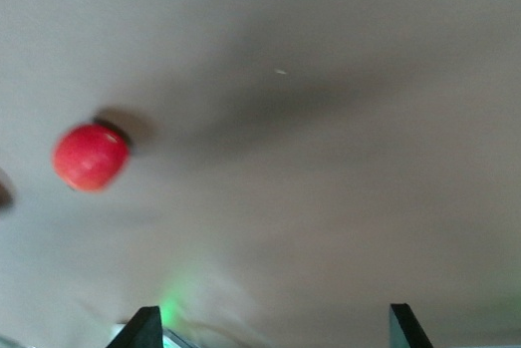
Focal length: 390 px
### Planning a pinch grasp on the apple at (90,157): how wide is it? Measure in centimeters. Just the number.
7.4

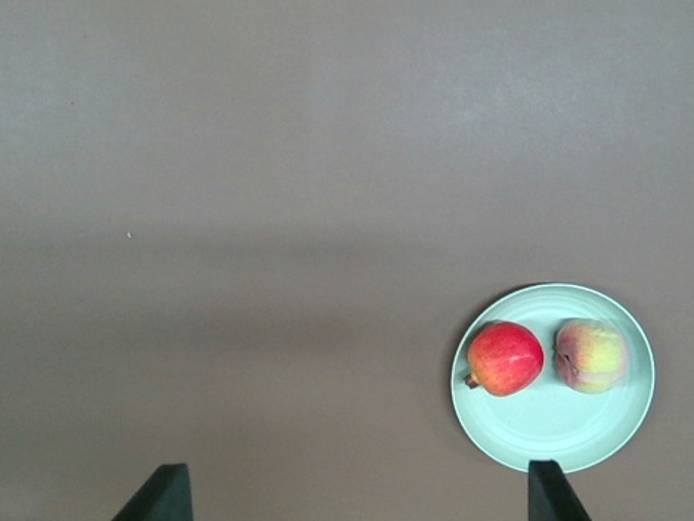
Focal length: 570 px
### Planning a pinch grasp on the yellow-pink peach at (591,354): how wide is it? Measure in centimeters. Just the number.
7.5

